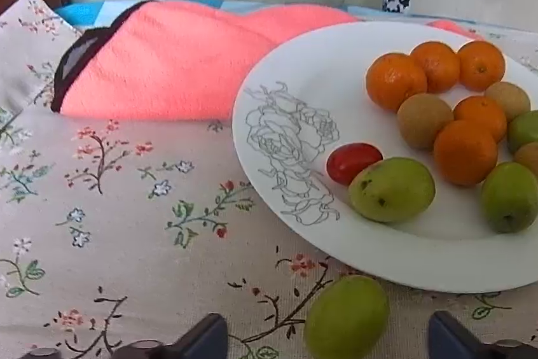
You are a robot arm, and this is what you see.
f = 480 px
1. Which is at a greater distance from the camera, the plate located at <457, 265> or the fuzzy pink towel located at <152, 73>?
It's the fuzzy pink towel.
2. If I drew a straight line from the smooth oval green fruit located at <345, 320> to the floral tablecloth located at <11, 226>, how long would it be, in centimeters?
About 17.4cm.
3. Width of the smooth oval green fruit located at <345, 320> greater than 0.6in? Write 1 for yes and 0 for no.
1
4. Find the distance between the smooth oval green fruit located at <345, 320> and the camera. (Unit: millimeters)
It's about 163mm away.
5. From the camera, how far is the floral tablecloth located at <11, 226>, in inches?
About 8.0in from the camera.
